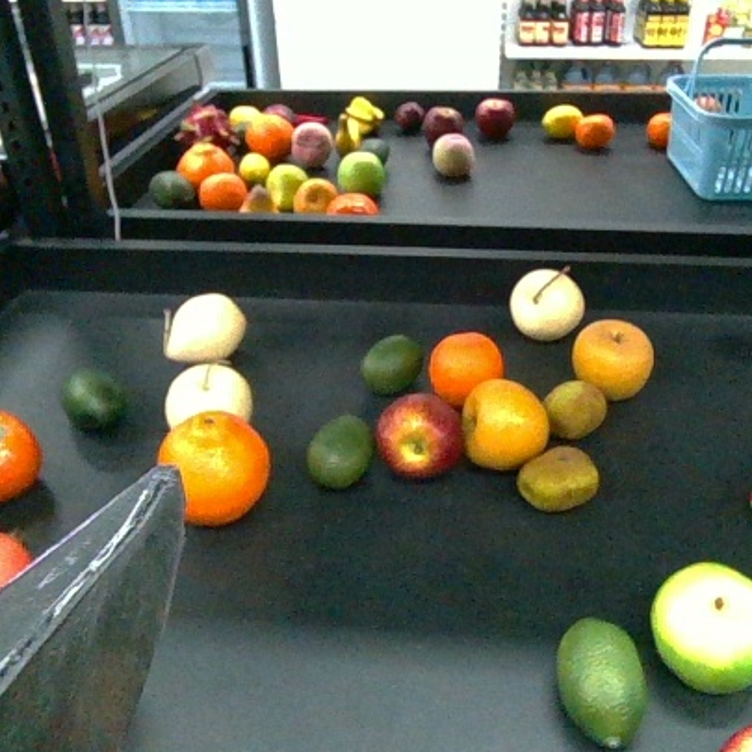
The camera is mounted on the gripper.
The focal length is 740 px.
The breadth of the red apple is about 3.2 inches.
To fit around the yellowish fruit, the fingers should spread 3.2 inches.
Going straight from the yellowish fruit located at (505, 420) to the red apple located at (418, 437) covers 3.2 inches.
